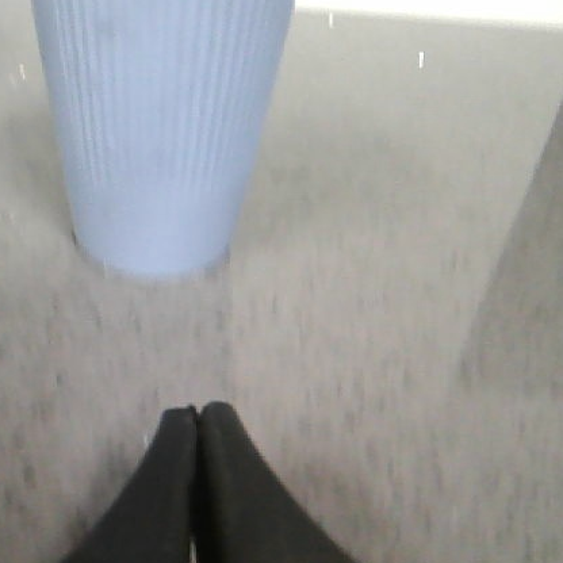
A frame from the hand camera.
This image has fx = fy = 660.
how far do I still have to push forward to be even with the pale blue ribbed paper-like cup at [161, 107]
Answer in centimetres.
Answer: Roughly 8.4 centimetres ahead of the tips.
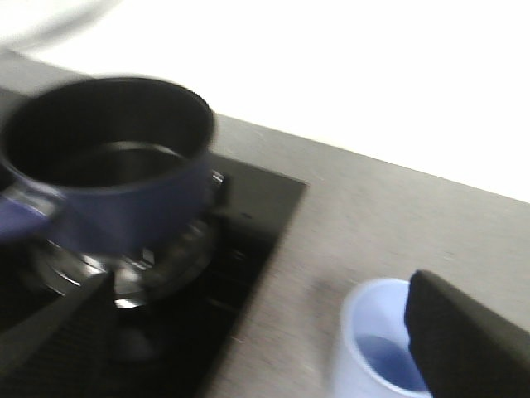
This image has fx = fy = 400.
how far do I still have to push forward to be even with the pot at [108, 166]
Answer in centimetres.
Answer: Roughly 28.7 centimetres ahead of the tips.
